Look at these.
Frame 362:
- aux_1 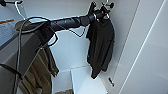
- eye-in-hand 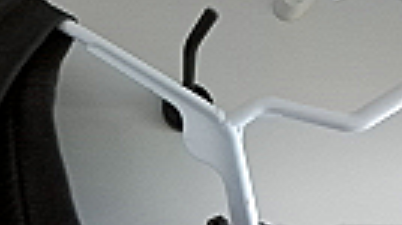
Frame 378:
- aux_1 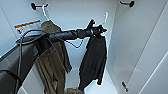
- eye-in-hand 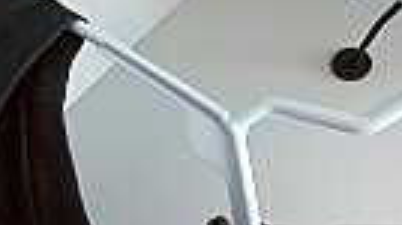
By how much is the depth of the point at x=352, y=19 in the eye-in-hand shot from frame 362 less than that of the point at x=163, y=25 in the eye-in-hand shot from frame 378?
12.5 centimeters
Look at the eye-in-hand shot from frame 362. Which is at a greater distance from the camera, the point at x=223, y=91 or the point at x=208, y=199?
The point at x=223, y=91
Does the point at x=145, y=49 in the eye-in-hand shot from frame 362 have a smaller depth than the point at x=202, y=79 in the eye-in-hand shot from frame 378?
Yep
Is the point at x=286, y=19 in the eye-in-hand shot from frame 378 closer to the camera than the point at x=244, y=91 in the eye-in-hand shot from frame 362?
Nope
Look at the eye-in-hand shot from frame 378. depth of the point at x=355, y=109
About 29.5 centimeters
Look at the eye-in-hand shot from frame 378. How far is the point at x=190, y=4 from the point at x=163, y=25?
About 4.8 centimeters
